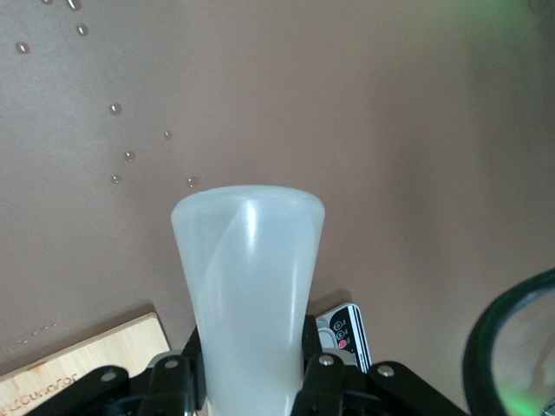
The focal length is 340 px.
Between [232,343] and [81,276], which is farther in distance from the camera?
[81,276]

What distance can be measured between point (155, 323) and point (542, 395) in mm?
859

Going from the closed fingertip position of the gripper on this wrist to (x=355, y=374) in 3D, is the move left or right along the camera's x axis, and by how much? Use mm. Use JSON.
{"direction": "right", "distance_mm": 37}

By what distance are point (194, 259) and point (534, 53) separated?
27.17 inches

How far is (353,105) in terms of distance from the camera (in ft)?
1.413

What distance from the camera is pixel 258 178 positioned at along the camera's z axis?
0.391 metres

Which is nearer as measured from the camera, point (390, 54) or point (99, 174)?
point (99, 174)

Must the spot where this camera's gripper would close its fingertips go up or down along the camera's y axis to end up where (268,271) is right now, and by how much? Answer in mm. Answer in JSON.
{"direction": "up", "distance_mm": 35}

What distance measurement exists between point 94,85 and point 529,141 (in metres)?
0.676

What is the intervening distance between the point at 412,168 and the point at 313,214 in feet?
1.300

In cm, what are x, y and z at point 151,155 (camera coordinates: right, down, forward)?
(-13.1, -5.5, 34.1)

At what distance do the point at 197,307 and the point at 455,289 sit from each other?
0.551 meters

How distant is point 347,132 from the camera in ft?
1.420

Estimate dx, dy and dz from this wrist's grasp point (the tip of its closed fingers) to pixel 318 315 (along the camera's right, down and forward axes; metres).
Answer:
(0.064, 0.084, 0.290)

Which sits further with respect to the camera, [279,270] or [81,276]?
[81,276]

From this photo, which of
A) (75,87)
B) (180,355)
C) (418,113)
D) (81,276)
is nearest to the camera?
(180,355)

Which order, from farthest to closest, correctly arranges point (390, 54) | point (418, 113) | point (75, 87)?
1. point (418, 113)
2. point (390, 54)
3. point (75, 87)

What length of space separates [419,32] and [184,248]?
472 mm

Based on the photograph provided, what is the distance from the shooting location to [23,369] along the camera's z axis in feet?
1.021

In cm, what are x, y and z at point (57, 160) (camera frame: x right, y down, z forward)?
(-20.6, -4.5, 30.8)

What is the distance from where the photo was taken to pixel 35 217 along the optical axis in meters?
0.308

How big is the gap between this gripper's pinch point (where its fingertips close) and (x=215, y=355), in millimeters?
38

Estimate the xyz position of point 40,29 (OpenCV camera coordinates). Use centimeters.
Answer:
(-20.8, -15.7, 29.0)

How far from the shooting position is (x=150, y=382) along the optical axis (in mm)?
106

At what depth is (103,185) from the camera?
0.327 metres

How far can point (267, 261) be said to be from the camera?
13.2 cm

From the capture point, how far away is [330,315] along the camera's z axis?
43.4cm
